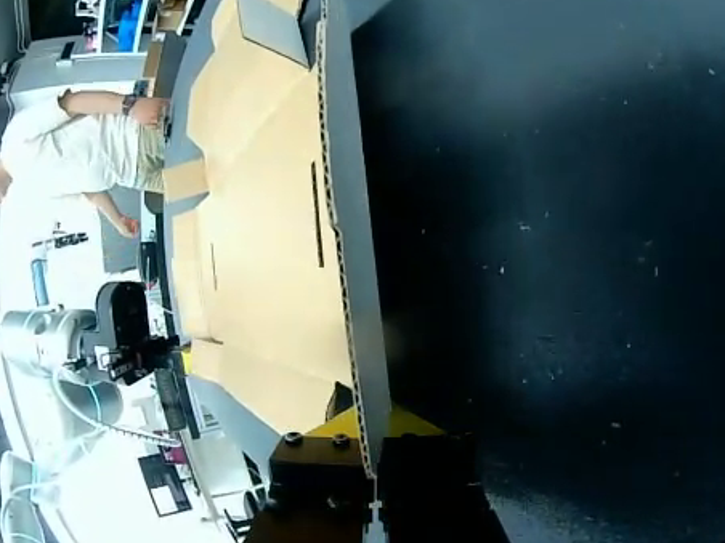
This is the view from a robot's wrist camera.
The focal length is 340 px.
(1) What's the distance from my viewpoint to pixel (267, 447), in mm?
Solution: 228 mm.
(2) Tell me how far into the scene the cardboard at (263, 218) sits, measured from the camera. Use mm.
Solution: 182 mm.
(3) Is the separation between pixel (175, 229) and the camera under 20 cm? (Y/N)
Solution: N.
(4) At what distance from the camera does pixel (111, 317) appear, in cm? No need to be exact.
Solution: 29 cm.
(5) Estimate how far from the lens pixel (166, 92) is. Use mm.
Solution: 1598 mm.
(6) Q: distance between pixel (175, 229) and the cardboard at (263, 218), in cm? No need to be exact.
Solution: 22 cm.
